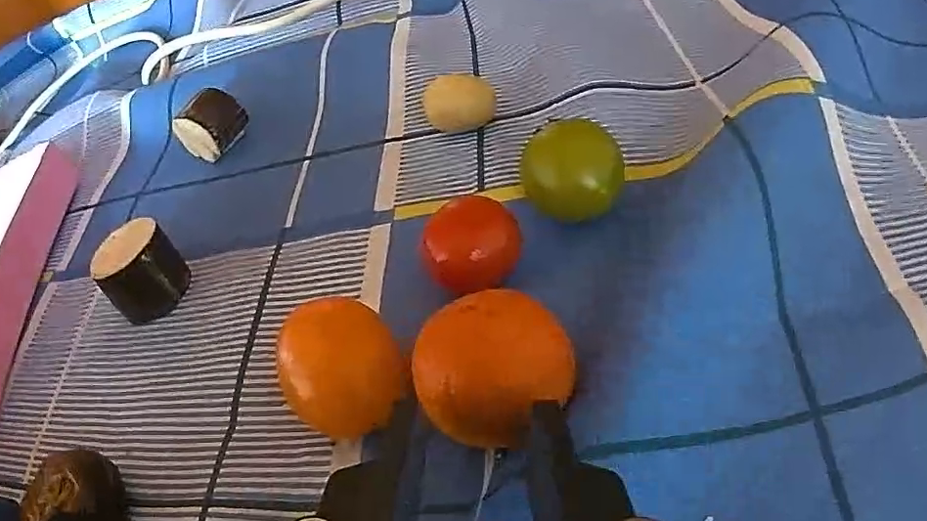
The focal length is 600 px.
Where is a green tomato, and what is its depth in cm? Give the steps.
Location: (572, 169)
Edge pixels: (518, 170), (626, 170)
Apparent size = 626 - 518 = 108 px
True size ≈ 3.3 cm
Depth = focal length × true size / apparent size = 600 × 3.3 / 108 = 18.3 cm
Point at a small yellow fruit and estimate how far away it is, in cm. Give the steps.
Location: (458, 101)
Edge pixels: (422, 106), (495, 99)
Apparent size = √((495 - 422)² + (106 - 99)²) = 73 px
True size ≈ 2.9 cm
Depth = focal length × true size / apparent size = 600 × 2.9 / 73 = 23.8 cm
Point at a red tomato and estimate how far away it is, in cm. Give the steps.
Location: (472, 242)
Edge pixels: (421, 255), (521, 233)
Apparent size = √((521 - 421)² + (255 - 233)²) = 102 px
True size ≈ 3.0 cm
Depth = focal length × true size / apparent size = 600 × 3.0 / 102 = 17.6 cm
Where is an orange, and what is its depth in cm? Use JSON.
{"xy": [492, 363], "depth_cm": 13.0}
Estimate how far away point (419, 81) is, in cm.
26.9
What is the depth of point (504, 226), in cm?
17.5
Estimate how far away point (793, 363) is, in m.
0.14
